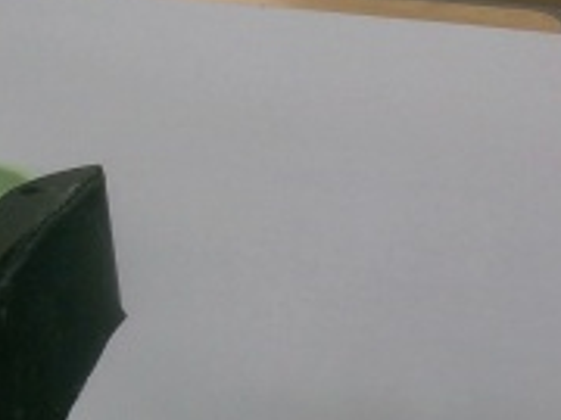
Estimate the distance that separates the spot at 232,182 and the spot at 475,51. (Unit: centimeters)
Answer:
18.4 cm
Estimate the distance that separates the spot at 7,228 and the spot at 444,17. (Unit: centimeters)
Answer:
45.2 cm
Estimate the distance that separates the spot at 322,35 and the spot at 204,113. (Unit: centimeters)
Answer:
11.4 cm
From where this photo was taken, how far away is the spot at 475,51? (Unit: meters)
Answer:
0.379 m
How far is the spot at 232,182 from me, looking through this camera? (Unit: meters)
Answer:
0.276 m
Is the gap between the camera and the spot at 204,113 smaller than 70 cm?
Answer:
Yes
